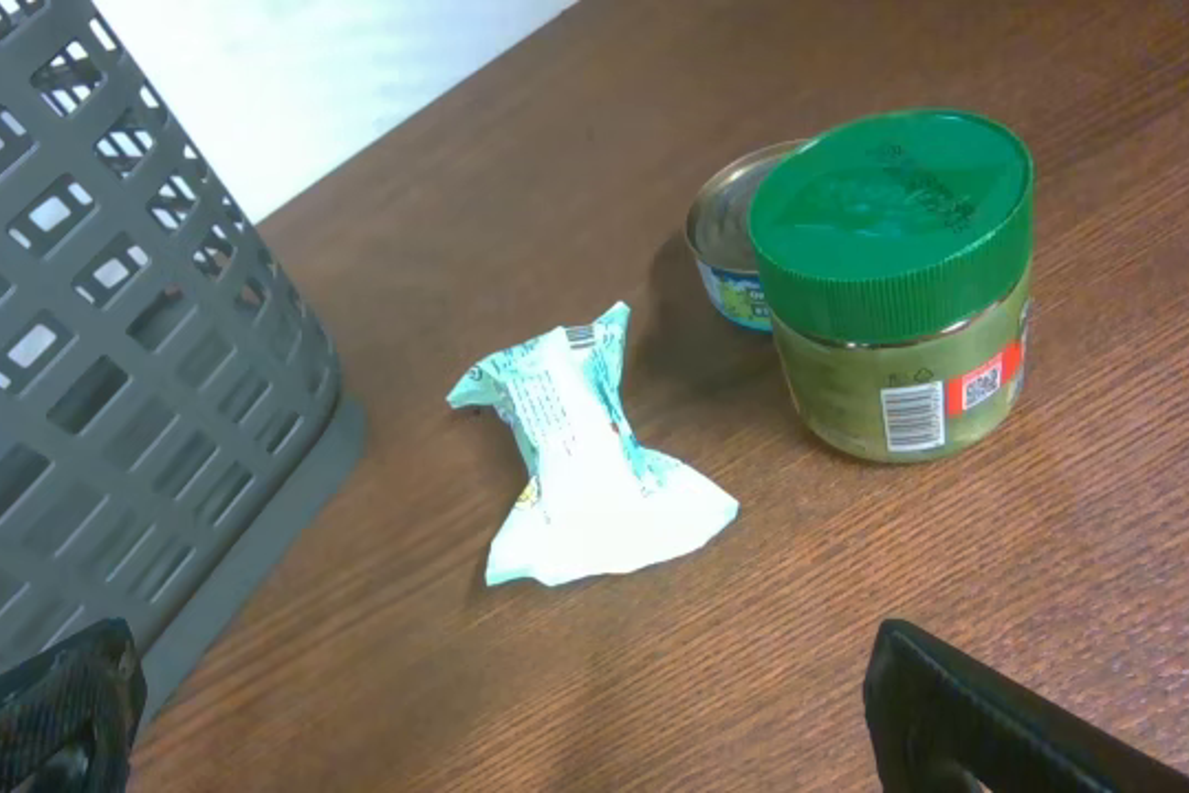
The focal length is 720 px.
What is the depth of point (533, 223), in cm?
40.5
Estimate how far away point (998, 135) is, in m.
0.179
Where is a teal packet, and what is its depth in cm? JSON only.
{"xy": [617, 507], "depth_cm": 22.4}
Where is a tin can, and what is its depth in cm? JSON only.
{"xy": [716, 227], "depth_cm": 28.5}
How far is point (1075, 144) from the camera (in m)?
0.270
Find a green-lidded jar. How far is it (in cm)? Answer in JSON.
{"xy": [892, 210], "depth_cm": 18.0}
